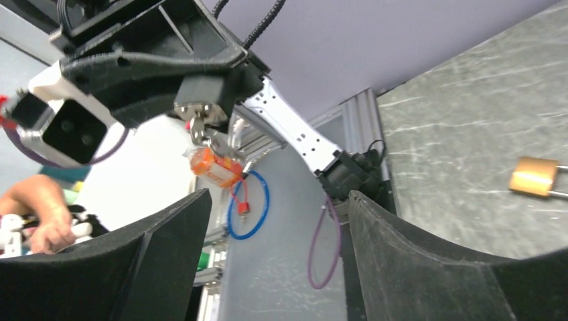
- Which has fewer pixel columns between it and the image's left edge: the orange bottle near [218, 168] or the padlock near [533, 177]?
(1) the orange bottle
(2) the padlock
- 1
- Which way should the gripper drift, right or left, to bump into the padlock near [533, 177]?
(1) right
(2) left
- 1
